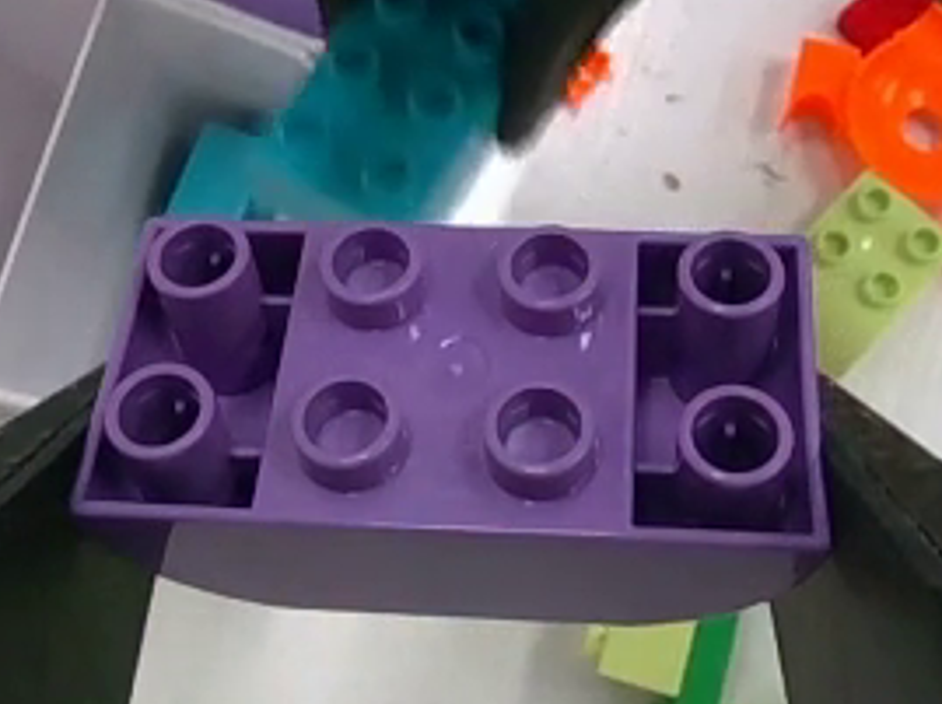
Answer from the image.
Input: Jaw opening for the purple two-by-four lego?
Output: approx. 1.4 inches
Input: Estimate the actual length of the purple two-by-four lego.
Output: approx. 2.5 inches
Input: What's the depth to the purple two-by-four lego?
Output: approx. 4.7 inches
